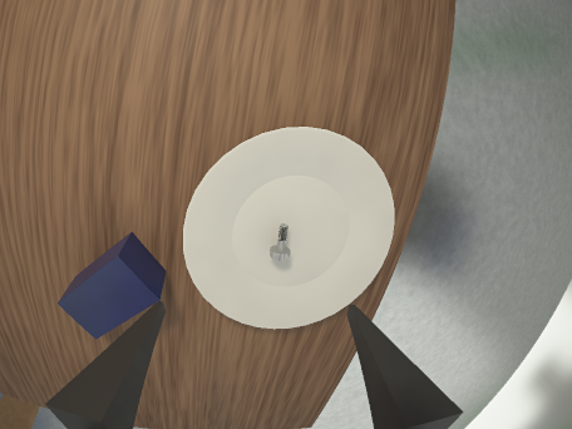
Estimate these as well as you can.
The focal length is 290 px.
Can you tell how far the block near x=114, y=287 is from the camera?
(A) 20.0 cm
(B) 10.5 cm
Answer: A
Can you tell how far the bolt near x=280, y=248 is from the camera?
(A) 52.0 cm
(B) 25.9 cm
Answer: B
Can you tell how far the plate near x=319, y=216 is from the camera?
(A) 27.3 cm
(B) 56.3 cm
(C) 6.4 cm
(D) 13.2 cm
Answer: A
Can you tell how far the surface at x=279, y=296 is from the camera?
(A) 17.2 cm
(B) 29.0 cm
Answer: B
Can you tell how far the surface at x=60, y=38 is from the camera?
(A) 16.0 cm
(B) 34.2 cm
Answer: A
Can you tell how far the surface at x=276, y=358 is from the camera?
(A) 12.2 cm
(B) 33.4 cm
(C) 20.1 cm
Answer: B
